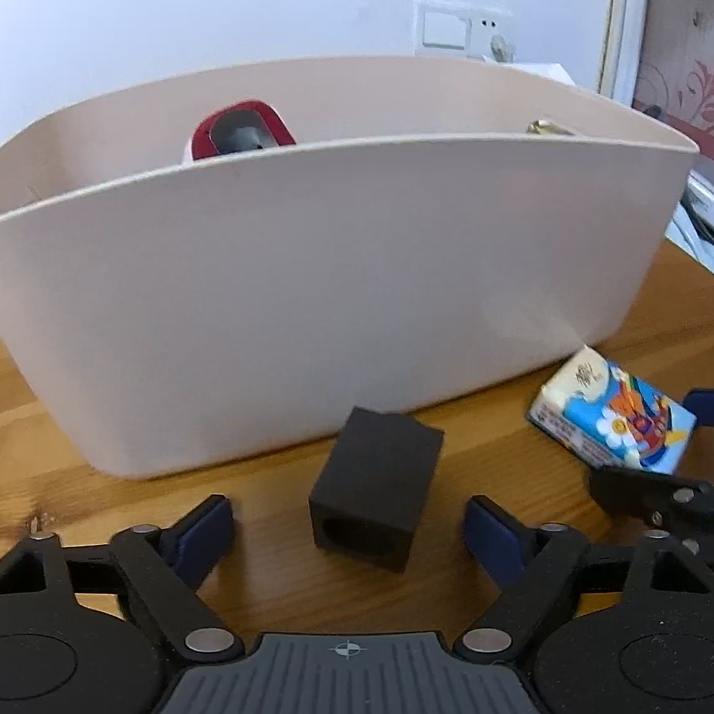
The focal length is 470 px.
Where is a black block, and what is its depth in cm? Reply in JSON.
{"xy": [376, 489], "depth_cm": 13.7}
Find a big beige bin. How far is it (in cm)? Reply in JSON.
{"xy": [300, 306], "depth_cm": 12.2}
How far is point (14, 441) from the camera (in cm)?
18.5
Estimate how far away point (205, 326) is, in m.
0.12
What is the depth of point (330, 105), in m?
0.26
